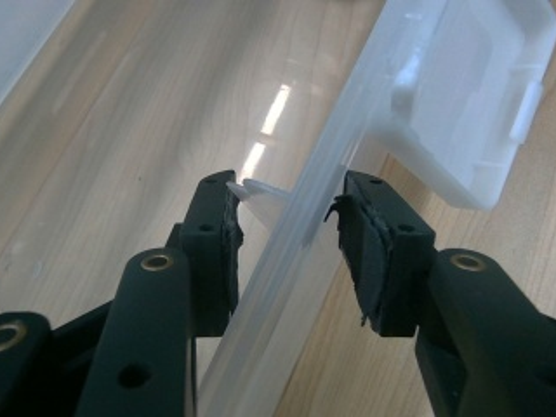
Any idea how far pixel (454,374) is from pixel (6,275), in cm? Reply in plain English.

Measured in 3D, the distance from pixel (454,374) to pixel (6,275) is 22.8 centimetres.

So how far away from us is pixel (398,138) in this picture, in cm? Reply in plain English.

Pixel (398,138) has a depth from the camera of 9.1 centimetres.

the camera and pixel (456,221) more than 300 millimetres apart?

no

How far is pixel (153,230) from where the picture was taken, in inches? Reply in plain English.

Pixel (153,230) appears at a camera distance of 7.5 inches.

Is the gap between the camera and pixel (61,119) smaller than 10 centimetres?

no

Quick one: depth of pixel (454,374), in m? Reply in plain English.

Pixel (454,374) lies at roughly 0.067 metres from the camera.

